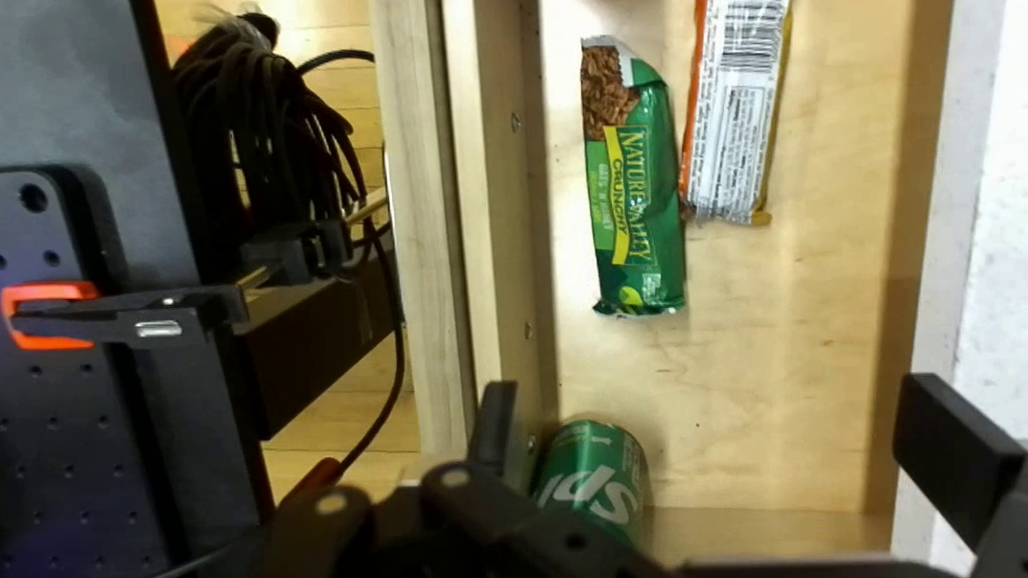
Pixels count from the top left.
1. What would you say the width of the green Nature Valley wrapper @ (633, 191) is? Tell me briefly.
Around 1.7 in, I'd say.
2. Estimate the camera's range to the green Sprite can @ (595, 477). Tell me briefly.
Depth: 13.3 in.
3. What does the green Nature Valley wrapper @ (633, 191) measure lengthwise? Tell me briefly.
close to 4.8 in
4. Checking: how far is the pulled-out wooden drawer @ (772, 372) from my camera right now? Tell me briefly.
Somewhere near 14.9 in.
